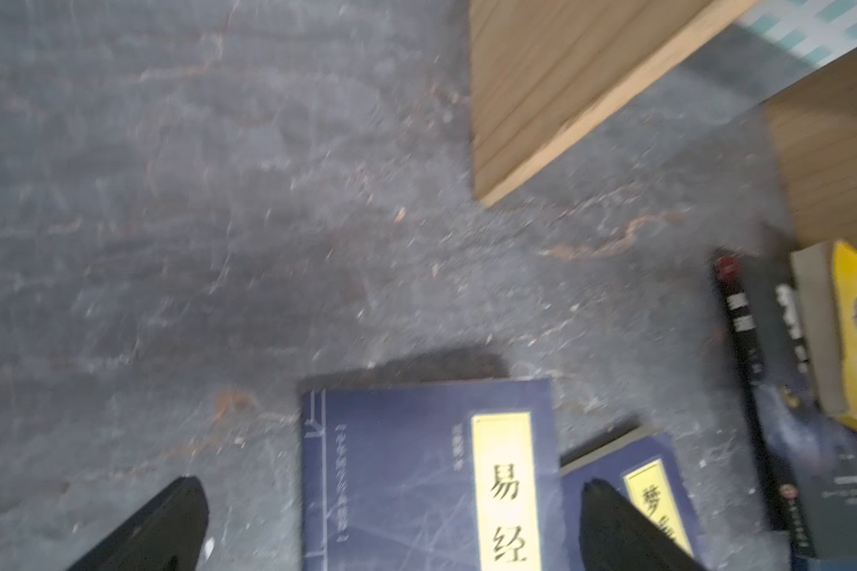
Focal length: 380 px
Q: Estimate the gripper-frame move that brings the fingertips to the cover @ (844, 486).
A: right: 34.6 cm, then down: 17.0 cm, then forward: 12.8 cm
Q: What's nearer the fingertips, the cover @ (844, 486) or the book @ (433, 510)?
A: the book
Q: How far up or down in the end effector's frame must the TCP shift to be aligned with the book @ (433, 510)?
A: down: 9.5 cm
